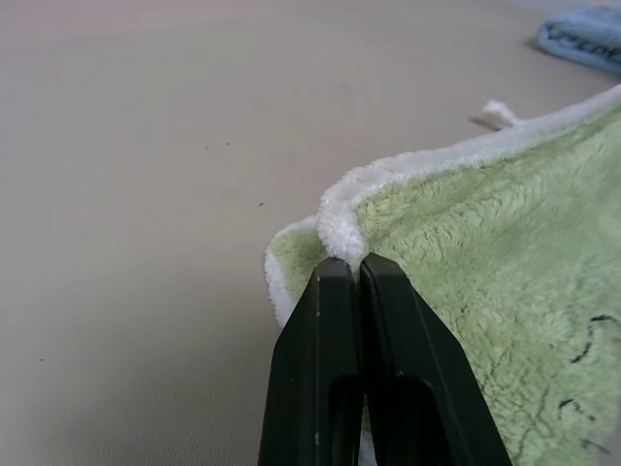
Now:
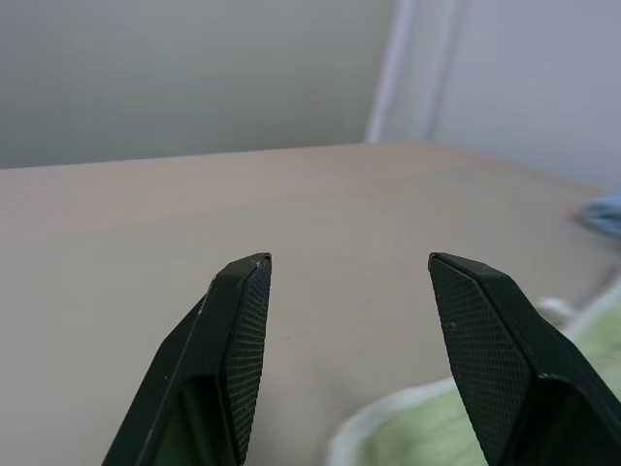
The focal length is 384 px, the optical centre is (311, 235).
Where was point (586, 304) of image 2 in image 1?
[528, 115]
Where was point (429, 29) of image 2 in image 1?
out of view
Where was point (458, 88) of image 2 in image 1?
out of view
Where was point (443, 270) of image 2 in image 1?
on the gripper
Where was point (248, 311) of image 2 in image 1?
on the gripper
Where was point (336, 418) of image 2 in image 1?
[273, 211]
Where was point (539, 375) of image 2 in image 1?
on the gripper
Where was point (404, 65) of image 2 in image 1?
out of view
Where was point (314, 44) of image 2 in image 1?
out of view
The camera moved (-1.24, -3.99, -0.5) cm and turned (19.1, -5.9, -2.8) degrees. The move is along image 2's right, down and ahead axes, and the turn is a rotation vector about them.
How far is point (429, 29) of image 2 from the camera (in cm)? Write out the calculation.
In image 1: out of view, so can't triangulate
Depth by eye ≈ 89.0 cm
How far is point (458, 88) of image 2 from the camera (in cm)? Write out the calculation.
In image 1: out of view, so can't triangulate
Depth by eye ≈ 87.9 cm
